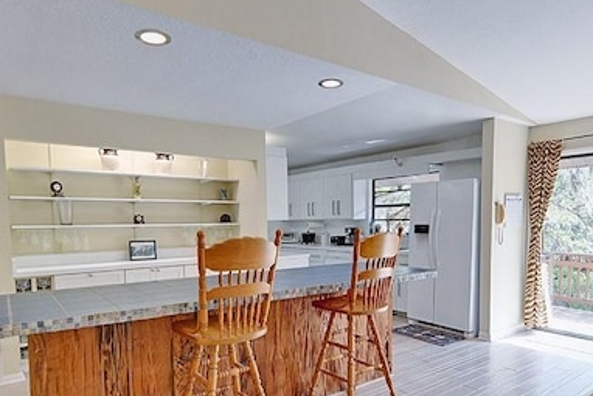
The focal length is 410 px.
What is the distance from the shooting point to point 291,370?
2.69m

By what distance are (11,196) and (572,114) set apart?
5410mm

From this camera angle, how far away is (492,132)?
4378 mm

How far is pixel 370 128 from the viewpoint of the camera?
15.8 ft

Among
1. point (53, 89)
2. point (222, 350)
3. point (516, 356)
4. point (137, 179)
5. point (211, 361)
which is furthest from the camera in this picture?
point (137, 179)

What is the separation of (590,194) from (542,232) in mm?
1340

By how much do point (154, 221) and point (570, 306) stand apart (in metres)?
5.59

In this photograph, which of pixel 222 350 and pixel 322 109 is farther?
pixel 322 109

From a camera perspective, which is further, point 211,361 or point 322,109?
point 322,109

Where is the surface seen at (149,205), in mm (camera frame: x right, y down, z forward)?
(-1640, 111, 4643)

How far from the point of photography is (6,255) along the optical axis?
3179 millimetres

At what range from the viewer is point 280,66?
9.03 feet

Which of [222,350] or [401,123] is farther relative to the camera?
[401,123]

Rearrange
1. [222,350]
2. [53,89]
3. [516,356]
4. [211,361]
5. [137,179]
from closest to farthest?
1. [211,361]
2. [222,350]
3. [53,89]
4. [516,356]
5. [137,179]

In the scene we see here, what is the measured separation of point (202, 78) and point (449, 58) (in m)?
1.96

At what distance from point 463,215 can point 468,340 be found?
1364 millimetres

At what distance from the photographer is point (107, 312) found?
1.79 meters

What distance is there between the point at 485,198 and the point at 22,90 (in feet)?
14.0

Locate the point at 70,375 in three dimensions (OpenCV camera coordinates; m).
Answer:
(-1.08, 0.85, 1.89)

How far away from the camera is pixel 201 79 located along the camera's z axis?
301 centimetres

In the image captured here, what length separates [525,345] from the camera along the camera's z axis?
4.11 metres

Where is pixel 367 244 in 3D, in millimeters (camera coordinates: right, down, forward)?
(418, 286, 2427)

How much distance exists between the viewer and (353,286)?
2.42 m
